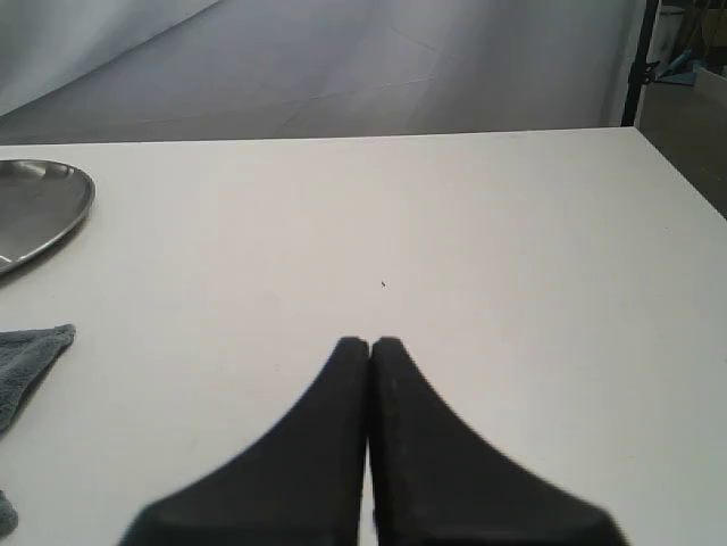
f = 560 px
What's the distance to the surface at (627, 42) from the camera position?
81.6 cm
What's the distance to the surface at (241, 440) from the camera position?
31.0 cm
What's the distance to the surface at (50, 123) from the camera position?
92.7 cm
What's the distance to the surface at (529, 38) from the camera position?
81.8 cm
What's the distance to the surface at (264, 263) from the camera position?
45.4 cm
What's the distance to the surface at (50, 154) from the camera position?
64.6 cm
